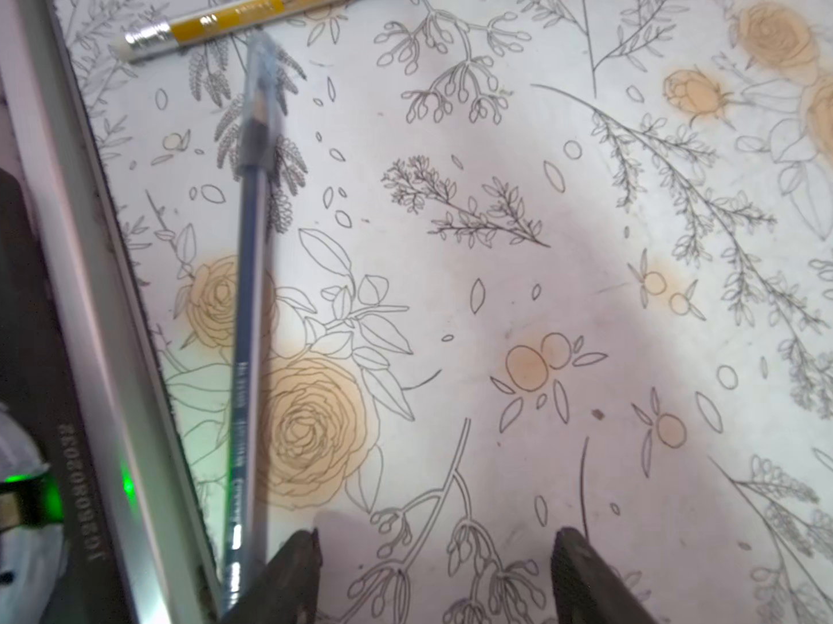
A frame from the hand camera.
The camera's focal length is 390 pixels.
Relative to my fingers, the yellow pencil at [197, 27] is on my left.
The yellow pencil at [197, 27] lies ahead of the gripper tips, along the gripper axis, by 10.0 centimeters.
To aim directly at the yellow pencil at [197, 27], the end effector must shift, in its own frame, up.
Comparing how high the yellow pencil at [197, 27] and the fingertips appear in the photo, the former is higher.
